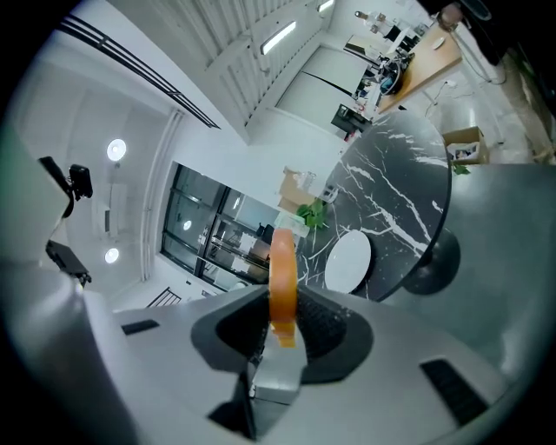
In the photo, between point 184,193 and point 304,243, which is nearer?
point 304,243

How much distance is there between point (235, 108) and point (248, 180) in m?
1.70

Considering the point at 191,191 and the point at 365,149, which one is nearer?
the point at 365,149

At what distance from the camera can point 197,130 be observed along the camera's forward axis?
2924 mm

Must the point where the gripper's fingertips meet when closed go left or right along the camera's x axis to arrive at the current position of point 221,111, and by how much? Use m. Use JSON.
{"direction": "left", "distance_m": 0.929}

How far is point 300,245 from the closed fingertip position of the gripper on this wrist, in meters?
0.66

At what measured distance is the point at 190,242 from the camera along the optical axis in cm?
387.4

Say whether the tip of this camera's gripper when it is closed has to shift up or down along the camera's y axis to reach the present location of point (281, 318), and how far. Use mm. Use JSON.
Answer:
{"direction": "down", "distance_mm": 25}

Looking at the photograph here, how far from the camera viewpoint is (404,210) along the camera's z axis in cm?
18.3

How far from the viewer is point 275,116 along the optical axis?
289.2 centimetres

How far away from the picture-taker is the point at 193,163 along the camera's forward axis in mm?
3143

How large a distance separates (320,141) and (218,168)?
2768 millimetres

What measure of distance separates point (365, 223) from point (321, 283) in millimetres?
207

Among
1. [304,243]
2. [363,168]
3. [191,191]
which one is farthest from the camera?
[191,191]

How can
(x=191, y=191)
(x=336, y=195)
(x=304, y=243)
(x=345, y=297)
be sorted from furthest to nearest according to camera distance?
(x=191, y=191) > (x=304, y=243) > (x=336, y=195) > (x=345, y=297)

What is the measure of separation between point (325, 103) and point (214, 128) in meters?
3.17

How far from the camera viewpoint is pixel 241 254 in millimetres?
3801

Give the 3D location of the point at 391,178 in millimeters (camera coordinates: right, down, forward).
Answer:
(252, -99, 243)

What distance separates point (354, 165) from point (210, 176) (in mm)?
3684

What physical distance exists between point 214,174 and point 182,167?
4.437ft

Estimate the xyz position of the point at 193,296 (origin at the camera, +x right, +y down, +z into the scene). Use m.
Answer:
(-3.257, 2.774, 3.898)

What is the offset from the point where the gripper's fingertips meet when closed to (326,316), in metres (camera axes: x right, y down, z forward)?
(0.033, 0.002, -0.042)

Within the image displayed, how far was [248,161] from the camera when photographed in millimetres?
3149

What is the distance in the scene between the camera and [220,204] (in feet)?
11.65

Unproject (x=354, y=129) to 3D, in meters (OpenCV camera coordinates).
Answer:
(1.818, -2.311, 2.674)

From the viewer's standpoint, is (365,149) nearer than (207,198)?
Yes

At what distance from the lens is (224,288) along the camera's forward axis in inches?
159.09
